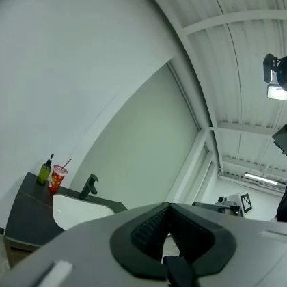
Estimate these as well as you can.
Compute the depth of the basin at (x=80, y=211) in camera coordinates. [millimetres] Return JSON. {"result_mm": 530}
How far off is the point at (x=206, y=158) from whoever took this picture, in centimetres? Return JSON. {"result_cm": 258.0}
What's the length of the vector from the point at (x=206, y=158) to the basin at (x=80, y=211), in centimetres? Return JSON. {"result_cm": 300.9}
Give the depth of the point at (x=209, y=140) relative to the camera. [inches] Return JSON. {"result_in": 88.8}
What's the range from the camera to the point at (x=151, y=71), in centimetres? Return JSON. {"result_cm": 96.7}
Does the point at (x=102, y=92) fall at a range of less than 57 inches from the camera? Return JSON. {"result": true}
